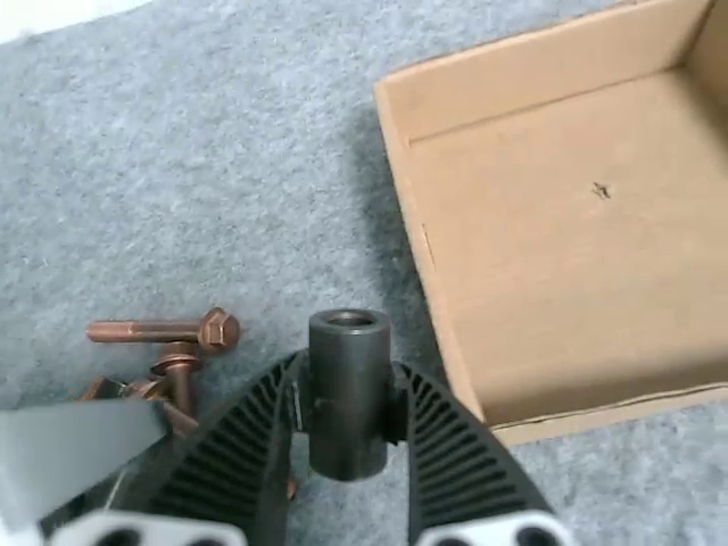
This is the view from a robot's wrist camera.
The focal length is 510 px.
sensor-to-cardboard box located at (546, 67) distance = 22.8 cm
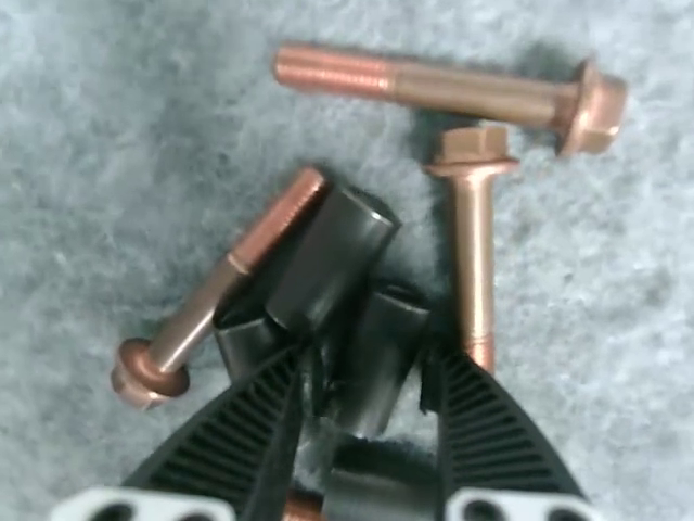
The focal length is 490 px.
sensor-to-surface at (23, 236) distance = 13.2 cm
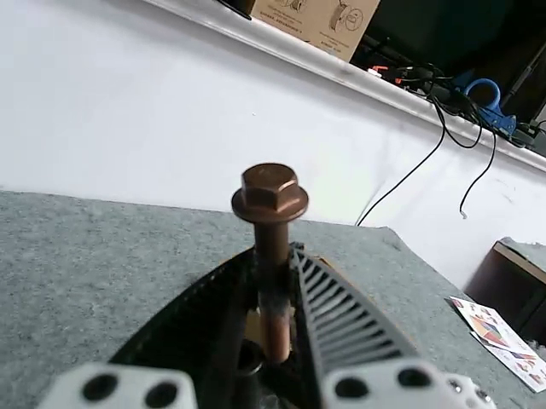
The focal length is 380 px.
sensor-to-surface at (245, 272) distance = 11.9 cm
